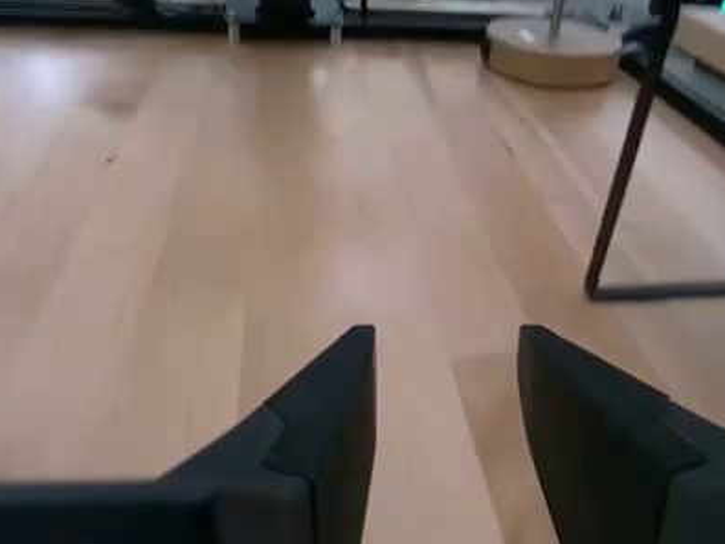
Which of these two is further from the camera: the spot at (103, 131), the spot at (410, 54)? The spot at (410, 54).
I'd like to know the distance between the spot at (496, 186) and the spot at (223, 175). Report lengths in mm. 186 mm.
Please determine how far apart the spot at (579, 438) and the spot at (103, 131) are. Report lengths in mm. 444 mm.
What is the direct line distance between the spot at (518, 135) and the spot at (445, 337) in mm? 252 mm.
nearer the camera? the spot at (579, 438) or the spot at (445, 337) The spot at (579, 438).
